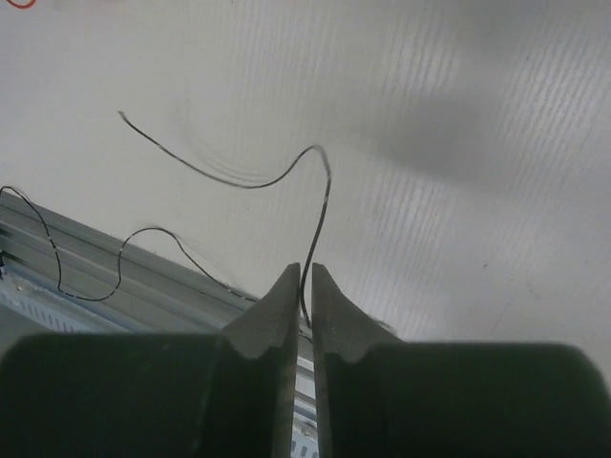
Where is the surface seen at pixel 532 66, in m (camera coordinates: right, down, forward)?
(0.101, -0.075, 0.165)

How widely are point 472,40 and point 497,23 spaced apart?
12 mm

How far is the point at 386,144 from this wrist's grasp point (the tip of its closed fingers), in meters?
0.097

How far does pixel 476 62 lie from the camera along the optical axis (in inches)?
6.78

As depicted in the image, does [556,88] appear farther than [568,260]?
No

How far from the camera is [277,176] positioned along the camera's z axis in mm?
238

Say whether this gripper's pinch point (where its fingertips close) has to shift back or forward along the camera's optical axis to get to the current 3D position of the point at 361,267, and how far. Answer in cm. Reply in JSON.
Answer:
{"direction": "forward", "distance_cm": 9.1}

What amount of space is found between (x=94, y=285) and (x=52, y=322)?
116mm

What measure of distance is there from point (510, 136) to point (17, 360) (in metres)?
0.201

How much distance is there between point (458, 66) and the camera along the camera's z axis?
0.176 metres

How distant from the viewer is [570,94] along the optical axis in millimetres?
164

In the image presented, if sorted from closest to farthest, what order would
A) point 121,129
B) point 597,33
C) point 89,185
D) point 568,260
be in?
point 597,33 < point 568,260 < point 121,129 < point 89,185

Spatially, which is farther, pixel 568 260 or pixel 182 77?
pixel 182 77

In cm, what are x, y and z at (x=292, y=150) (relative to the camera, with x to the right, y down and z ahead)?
(-0.9, -5.1, 22.6)

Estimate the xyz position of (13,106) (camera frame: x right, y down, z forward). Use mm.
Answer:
(-243, -106, 306)

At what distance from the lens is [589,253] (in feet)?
0.609

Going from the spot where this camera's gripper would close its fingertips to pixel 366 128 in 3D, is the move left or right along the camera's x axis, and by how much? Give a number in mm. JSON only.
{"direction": "right", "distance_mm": 34}

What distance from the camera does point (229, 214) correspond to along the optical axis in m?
0.264

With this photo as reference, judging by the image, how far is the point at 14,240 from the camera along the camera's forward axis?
389 mm

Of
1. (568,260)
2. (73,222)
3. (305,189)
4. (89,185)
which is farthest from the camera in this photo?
(73,222)

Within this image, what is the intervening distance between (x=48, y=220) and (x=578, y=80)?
418 millimetres

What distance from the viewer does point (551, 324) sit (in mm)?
207

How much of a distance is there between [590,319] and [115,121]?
328mm

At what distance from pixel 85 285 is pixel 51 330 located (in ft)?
0.383

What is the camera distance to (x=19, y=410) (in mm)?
30

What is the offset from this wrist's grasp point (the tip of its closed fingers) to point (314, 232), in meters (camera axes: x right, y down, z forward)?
(0.007, -0.019, 0.094)
